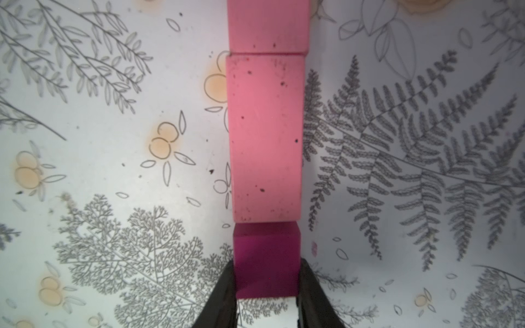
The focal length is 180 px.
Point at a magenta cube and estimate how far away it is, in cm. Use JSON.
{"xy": [265, 261], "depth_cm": 8.0}
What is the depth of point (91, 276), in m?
0.096
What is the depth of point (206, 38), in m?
0.077
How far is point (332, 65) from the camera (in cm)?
8.1
